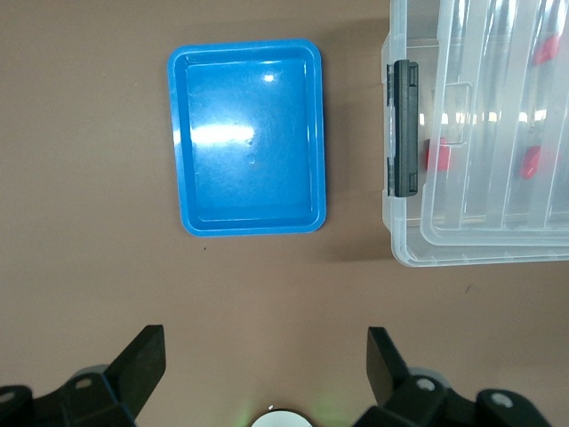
how wide the blue tray is?
A. 16.9 centimetres
B. 40.3 centimetres
C. 26.1 centimetres
D. 62.3 centimetres
Answer: C
